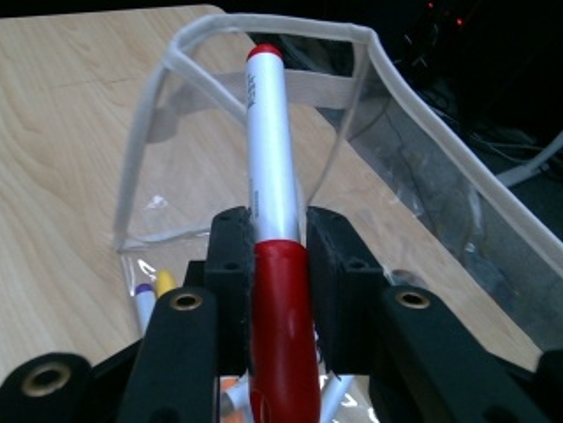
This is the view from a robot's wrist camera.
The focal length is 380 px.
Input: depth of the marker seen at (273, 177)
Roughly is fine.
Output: 12 cm from the camera.
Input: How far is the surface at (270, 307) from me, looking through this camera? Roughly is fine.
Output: Approximately 9 cm.
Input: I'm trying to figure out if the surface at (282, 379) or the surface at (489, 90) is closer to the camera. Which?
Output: I'd say the surface at (282, 379).
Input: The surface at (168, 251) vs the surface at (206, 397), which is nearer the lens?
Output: The surface at (206, 397) is nearer.
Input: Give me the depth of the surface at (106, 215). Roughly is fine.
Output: I'd estimate 34 cm.
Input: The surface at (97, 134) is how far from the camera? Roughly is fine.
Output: It's about 40 cm away.
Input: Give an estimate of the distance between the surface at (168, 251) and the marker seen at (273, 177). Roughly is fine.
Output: Somewhere around 25 cm.
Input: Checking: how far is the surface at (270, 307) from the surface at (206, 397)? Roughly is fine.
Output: My estimate is 4 cm.
